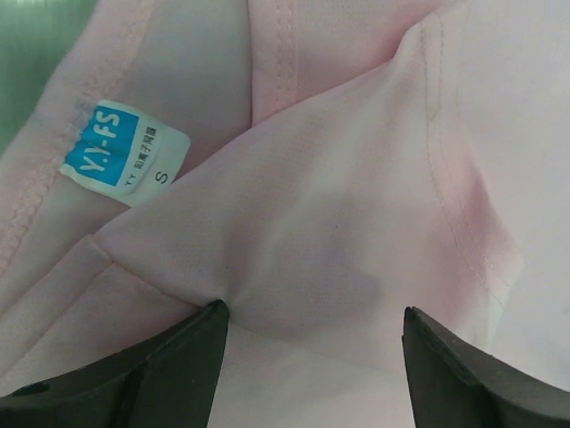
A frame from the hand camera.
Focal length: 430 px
Input: Which horizontal direction does the fabric at (459, 160) take toward the blue size label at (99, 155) in this image, right or left?
1: right 2: left
Output: 2
Input: Relative to the blue size label, is the fabric at (459, 160) closer to or farther from the camera?
1: farther 2: closer
Output: 1
